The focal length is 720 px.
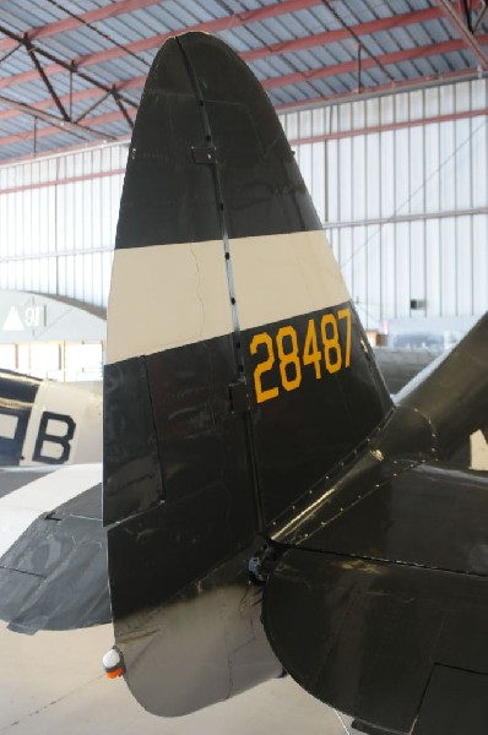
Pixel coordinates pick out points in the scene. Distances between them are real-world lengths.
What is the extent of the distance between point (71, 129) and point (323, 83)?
5.95 meters

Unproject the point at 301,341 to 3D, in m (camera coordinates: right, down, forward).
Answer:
(0.18, -0.09, 2.32)

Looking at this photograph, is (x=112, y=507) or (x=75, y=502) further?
(x=75, y=502)

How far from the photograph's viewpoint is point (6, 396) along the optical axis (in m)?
5.29

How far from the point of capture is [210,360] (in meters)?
1.99

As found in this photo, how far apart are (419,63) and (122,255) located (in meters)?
14.2

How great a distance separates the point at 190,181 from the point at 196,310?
357mm

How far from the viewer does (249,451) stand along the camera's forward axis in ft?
6.87

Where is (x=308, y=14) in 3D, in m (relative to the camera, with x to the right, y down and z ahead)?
(1.11, -6.10, 12.35)

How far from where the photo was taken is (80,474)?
3.41m

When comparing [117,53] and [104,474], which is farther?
[117,53]

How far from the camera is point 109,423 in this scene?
174 cm

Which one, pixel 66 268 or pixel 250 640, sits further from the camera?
pixel 66 268

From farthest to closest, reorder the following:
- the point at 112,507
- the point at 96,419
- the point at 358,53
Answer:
the point at 358,53 > the point at 96,419 > the point at 112,507

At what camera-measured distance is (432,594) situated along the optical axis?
1.82 metres

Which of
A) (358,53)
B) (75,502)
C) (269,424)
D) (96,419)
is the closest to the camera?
(269,424)

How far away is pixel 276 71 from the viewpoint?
14852 millimetres

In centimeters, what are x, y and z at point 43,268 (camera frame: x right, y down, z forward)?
(-594, -293, 2125)

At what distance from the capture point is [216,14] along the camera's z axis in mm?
12352

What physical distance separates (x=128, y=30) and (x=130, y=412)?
13.0 metres

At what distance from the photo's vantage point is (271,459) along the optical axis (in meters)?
2.17

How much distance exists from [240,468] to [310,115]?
16.2 metres

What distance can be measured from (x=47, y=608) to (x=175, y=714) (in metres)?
0.91
